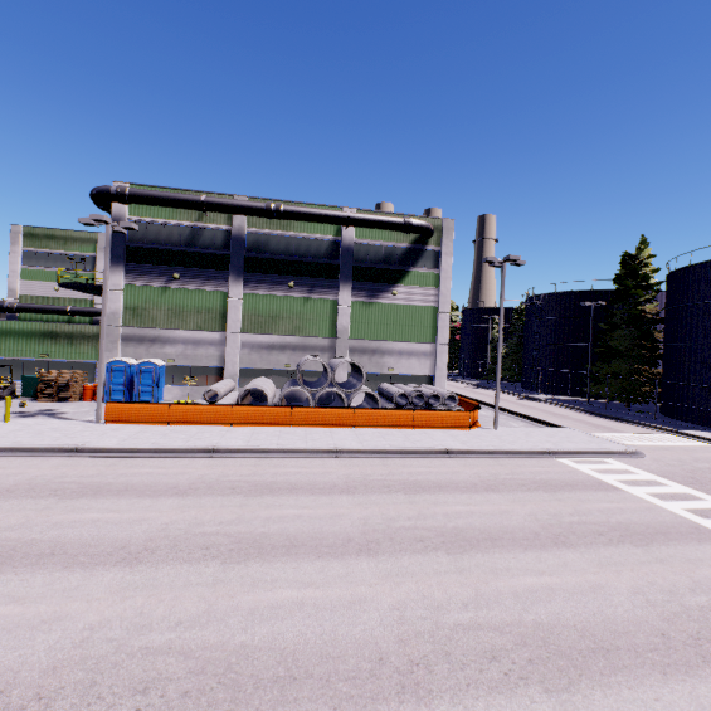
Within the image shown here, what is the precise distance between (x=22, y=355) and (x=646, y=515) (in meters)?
35.4

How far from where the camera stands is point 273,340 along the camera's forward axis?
1190 inches

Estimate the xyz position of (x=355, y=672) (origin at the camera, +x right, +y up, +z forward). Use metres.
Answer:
(0.01, -4.56, 5.95)

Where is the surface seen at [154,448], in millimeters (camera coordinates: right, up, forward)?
(-7934, -3640, 16313)

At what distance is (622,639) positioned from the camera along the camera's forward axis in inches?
266

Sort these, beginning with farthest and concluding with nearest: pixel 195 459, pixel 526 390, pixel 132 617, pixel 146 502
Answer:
1. pixel 526 390
2. pixel 195 459
3. pixel 146 502
4. pixel 132 617

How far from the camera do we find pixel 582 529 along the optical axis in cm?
1100

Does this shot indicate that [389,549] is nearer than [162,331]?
Yes

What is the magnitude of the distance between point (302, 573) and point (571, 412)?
32.2 meters

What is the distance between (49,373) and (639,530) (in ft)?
106

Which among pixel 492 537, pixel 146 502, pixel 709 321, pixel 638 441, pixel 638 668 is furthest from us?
pixel 709 321

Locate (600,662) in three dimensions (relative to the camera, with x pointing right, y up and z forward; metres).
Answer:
(3.81, -4.75, 6.26)

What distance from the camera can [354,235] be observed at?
30.6 m

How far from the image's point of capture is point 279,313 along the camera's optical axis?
1189 inches

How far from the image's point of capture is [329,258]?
1209 inches

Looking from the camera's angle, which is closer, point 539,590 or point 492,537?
point 539,590

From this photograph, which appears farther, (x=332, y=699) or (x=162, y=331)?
(x=162, y=331)

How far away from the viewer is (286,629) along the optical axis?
6780 millimetres

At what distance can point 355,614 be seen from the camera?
7.20 meters

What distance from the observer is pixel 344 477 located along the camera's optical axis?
47.6 feet

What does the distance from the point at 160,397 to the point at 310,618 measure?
81.0ft

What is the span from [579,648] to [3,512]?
13.3 meters

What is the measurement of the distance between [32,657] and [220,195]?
28709 mm
